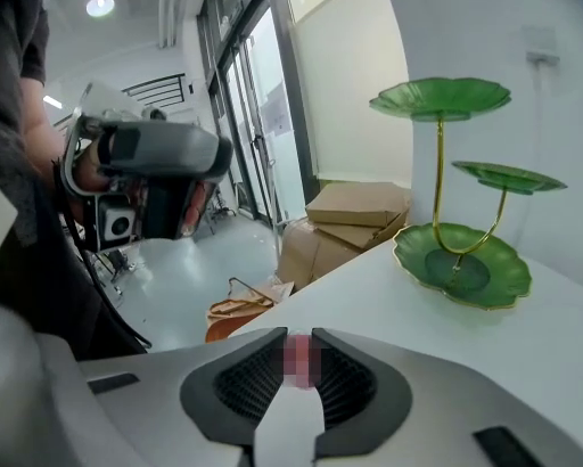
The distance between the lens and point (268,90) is 56.4 inches.
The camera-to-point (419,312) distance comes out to 8.0 inches.
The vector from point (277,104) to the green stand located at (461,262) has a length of 69.6 inches.
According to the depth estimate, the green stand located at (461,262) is 8.7 inches from the camera.
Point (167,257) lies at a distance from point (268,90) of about 105.5 inches.
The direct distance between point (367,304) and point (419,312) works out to 3.3 inches.
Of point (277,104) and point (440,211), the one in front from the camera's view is point (440,211).
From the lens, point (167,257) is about 96.0 inches away.
